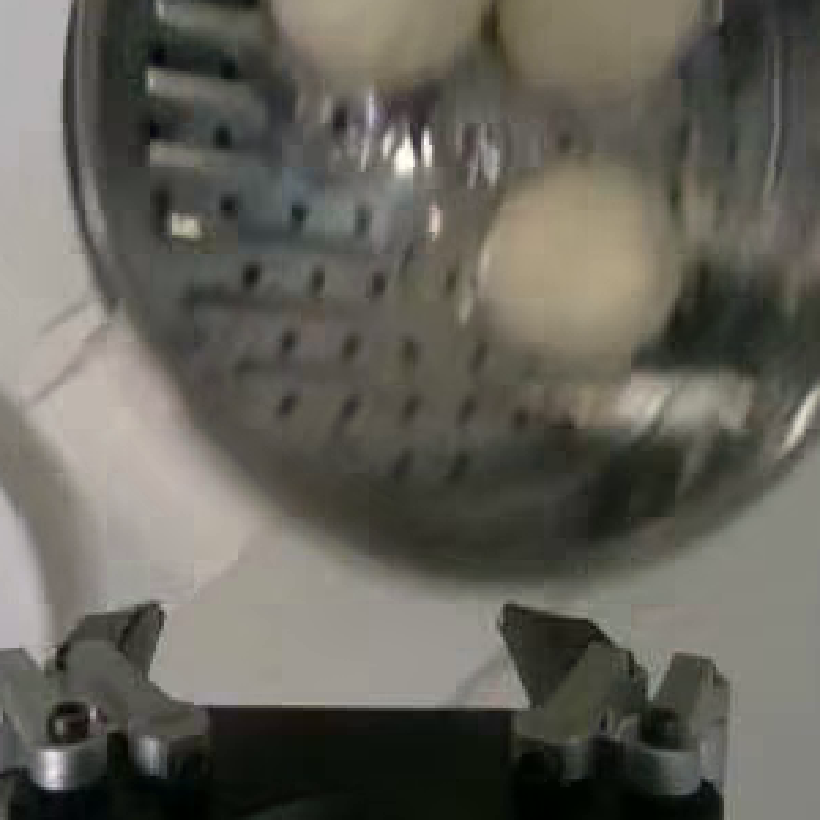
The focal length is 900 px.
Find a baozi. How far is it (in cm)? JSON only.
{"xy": [580, 255], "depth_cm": 31.3}
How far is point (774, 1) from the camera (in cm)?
34.9
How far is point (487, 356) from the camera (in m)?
0.356
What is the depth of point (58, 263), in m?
0.438
